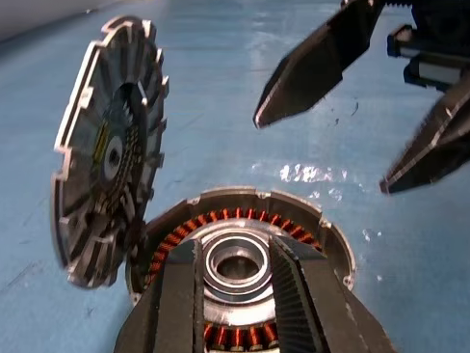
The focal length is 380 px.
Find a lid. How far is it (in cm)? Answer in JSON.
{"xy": [113, 125], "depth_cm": 12.3}
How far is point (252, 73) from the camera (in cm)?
41.5
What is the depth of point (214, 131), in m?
0.319
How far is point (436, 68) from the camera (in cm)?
16.1
